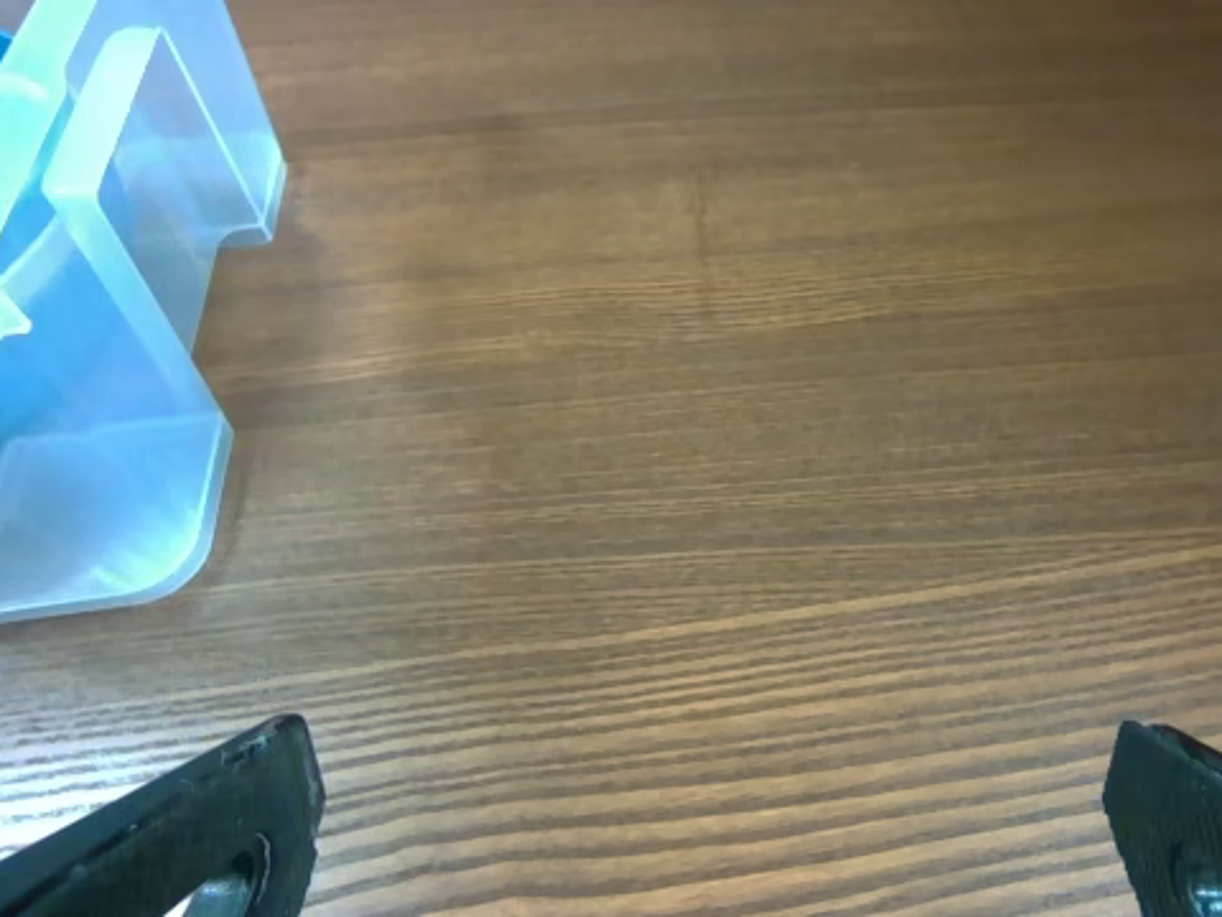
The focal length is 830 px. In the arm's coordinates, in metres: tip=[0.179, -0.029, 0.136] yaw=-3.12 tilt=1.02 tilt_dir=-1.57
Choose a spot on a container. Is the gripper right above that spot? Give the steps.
Container: pixel (105, 156)
Spot straight below the gripper: (715, 900)
Offset right in the image ≈ -0.178 m
Offset up in the image ≈ 0.176 m
Image right, in the arm's axes = (cos(yaw), sin(yaw)) = (cos(-3.12), sin(-3.12)) = (-1.000, -0.022)
Image up, in the arm's axes = (-sin(yaw), cos(yaw)) = (0.022, -1.000)
Move = offset right · image right + offset up · image up = -0.178 · (-1.000, -0.022) + 0.176 · (0.022, -1.000) = (0.182, -0.172) m
Target = tip + move = (0.179, -0.029) + (0.182, -0.172) = (0.361, -0.201) m
Distance to move = √(0.182² + (-0.172)²) = 0.250 m
Lined up (within 0.02 m)? 0.250 ≥ 0.02, so no
